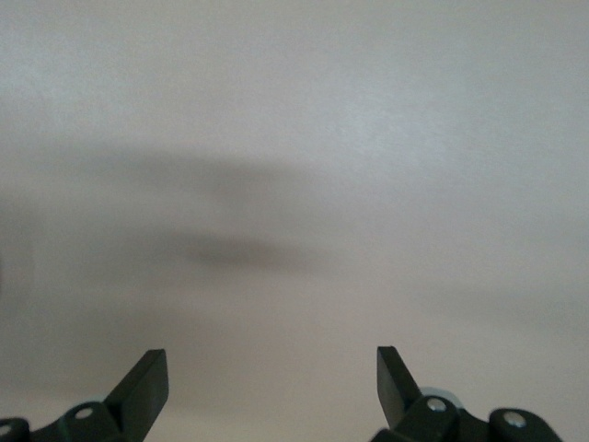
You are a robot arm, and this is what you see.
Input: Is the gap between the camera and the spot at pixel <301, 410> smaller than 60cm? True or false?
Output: True
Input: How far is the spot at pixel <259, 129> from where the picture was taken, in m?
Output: 0.348
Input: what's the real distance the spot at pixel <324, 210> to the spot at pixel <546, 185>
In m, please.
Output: 0.221
